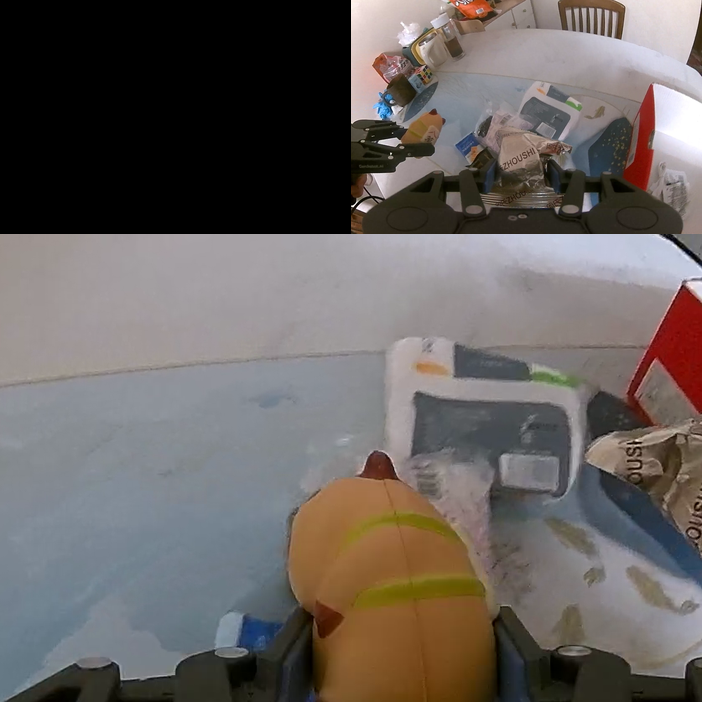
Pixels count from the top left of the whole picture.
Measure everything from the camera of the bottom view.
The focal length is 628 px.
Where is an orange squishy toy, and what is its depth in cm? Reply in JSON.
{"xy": [397, 611], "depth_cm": 12.2}
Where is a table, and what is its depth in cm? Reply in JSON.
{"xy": [74, 451], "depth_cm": 32.2}
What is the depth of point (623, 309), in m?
0.585
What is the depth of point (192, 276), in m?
0.461
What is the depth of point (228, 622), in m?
0.274
